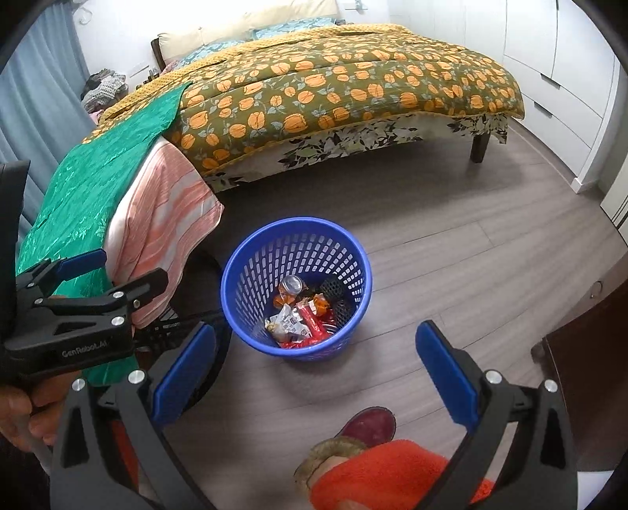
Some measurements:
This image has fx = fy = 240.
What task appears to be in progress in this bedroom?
Collecting or handling trash
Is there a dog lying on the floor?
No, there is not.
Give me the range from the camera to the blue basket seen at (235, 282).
Approximately 431 mm
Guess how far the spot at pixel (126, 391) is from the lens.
Approximately 53 mm
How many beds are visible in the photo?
There is one bed visible.
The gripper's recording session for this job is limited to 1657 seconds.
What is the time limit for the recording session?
The recording session is limited to 1657 seconds.
